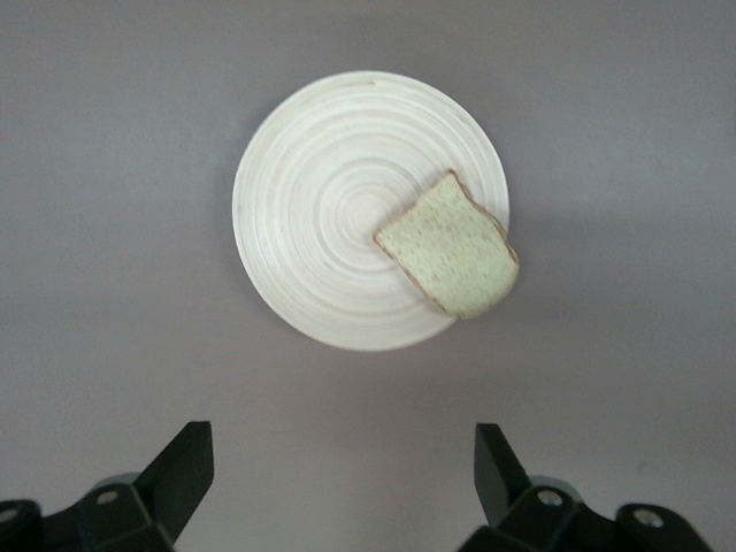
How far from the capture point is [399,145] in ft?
1.62

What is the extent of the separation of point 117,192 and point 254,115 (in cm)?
18.2

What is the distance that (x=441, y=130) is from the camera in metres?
0.48

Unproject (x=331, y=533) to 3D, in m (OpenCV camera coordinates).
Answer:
(-0.055, 0.346, 0.608)

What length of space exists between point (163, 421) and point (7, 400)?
0.19m

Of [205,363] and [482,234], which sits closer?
[482,234]

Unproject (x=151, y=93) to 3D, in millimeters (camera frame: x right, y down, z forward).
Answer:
(-245, -208, 491)

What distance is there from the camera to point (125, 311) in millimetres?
537

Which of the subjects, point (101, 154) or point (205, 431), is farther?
point (101, 154)

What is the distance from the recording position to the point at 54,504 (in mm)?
585

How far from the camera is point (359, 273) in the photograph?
1.733 ft

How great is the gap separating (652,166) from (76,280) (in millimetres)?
700

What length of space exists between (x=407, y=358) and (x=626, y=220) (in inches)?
12.42

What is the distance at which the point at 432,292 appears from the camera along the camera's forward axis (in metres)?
0.50

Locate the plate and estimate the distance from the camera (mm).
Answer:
(323, 220), 515 mm

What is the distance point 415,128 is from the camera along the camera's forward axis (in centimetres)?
48.3

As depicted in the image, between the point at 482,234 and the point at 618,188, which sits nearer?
the point at 482,234

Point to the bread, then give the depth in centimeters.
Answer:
[451,246], 49.0 centimeters

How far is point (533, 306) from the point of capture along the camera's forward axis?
556 mm
